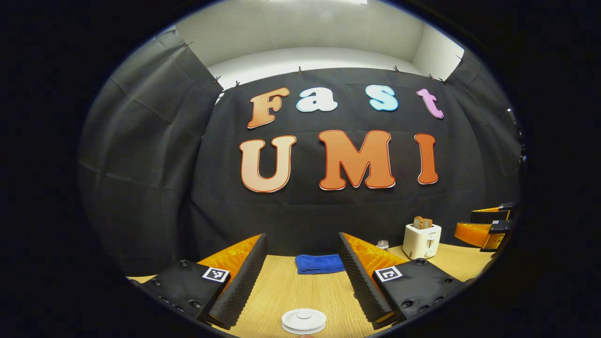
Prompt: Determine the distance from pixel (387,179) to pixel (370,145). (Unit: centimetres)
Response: 20.4 cm

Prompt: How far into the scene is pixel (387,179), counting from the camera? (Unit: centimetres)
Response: 62.2 cm

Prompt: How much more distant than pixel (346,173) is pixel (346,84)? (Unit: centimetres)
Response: 13.7 cm

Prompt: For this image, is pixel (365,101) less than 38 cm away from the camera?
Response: no

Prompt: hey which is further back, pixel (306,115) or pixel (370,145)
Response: pixel (306,115)

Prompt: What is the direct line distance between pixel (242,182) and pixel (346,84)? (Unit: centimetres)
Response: 96.4 cm

